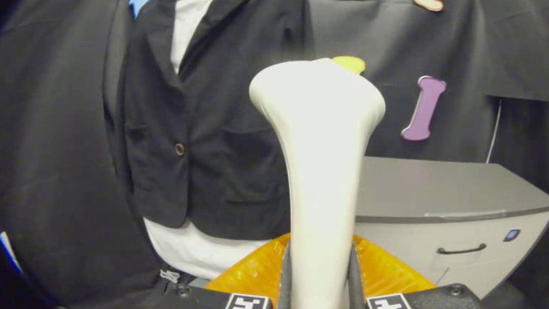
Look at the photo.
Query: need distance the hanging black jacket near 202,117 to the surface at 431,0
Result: Straight line: 37.9 inches.
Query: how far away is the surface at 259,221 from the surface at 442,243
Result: Around 12.9 inches, point to point.
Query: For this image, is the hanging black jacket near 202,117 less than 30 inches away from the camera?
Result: yes
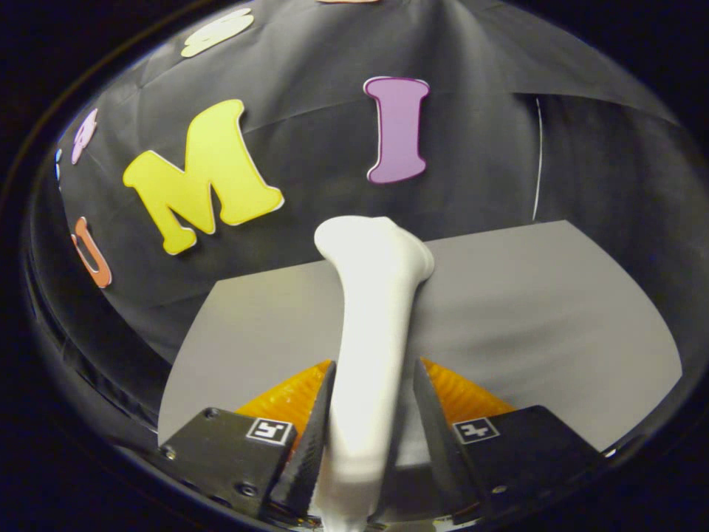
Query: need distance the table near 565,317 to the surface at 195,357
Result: Straight line: 14.1 inches.
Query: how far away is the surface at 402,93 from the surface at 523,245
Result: Around 16.3 inches, point to point.
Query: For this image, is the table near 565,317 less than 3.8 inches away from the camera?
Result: no
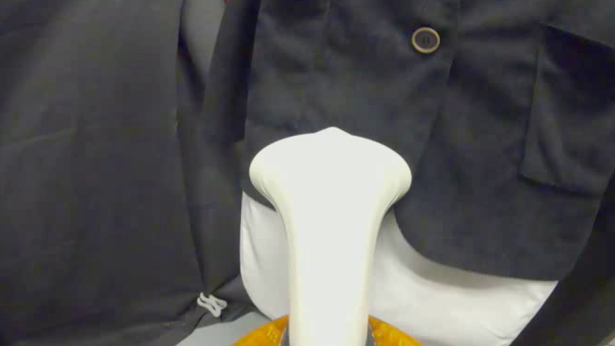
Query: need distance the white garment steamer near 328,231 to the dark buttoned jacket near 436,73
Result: Straight line: 6.8 inches.
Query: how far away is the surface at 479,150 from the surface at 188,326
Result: Around 39.8 inches, point to point.
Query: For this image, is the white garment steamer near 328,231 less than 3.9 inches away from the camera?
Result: no
